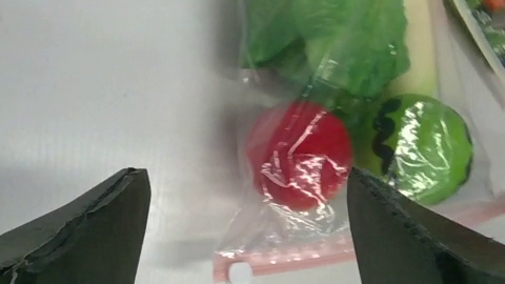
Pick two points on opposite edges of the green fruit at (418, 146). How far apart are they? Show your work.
Actual span ≈ 7.3 cm
Edges: (374, 120), (468, 175)
Span in the image = √((468 − 374)² + (175 − 120)²) = 109 px
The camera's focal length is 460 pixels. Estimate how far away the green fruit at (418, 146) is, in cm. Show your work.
Depth = focal length × actual span / span in the image = 460 × 7.3 / 109 = 30.8 cm
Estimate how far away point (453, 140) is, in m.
0.296
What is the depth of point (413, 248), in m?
0.087
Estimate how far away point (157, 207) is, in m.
0.315
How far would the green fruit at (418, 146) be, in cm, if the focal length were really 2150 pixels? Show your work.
Depth = focal length × actual span / span in the image = 2150 × 7.3 / 109 = 144.0 cm
